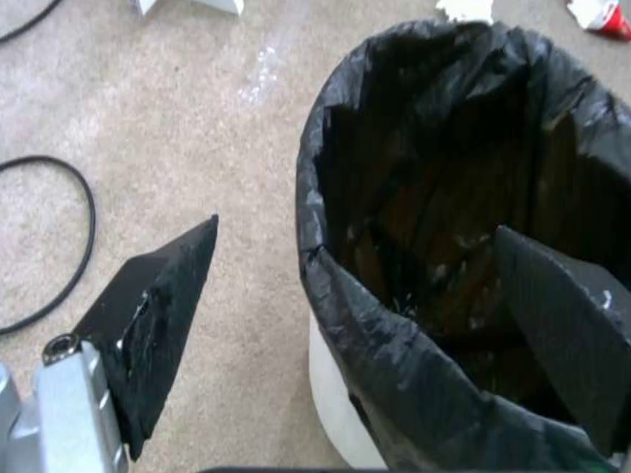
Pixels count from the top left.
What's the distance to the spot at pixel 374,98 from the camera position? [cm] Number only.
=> 26.9
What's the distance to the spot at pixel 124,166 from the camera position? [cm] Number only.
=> 51.2
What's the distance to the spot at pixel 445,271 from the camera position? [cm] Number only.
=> 39.4
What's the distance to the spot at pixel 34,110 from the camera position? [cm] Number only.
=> 53.6
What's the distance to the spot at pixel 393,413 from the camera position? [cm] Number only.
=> 15.9
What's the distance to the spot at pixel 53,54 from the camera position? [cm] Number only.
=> 58.7
